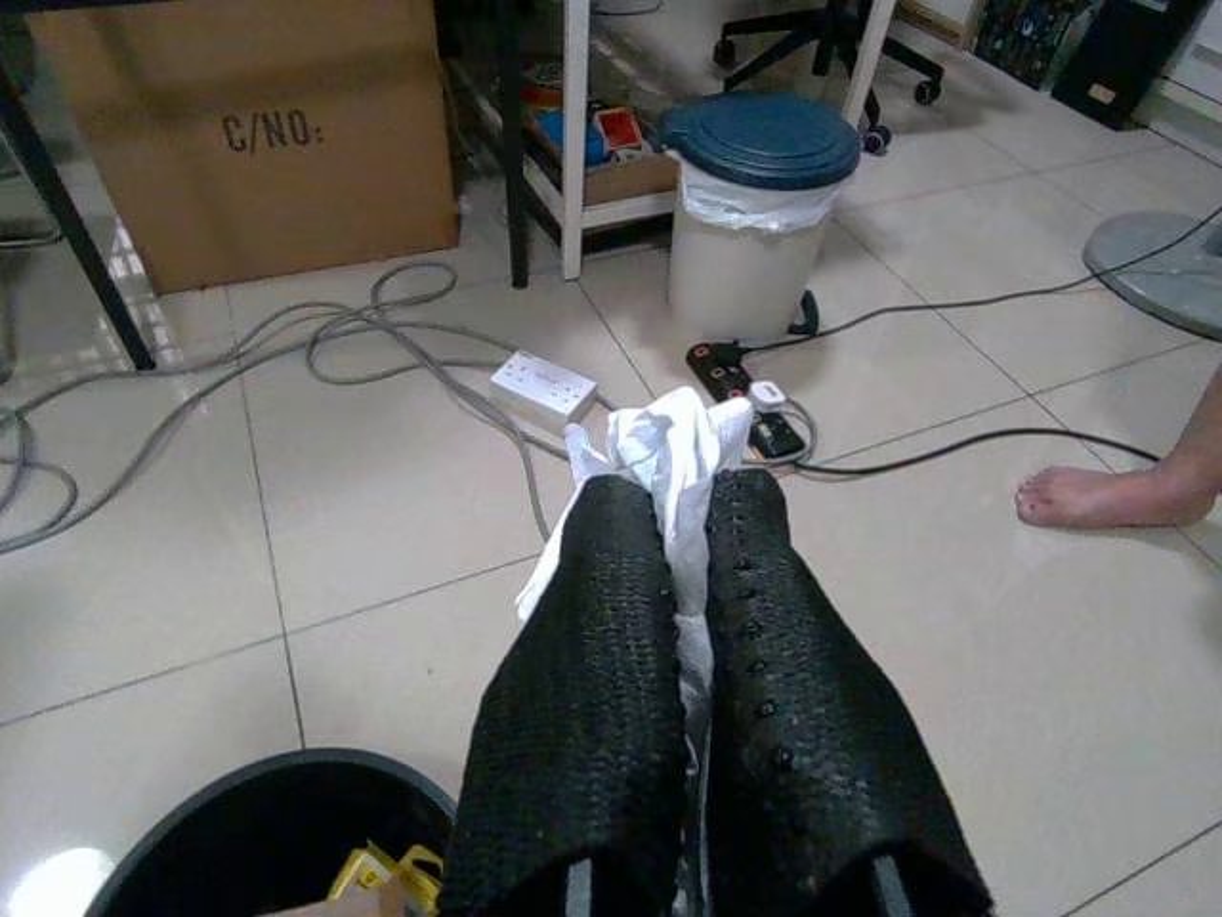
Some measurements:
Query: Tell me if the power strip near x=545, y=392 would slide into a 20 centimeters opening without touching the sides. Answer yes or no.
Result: Yes
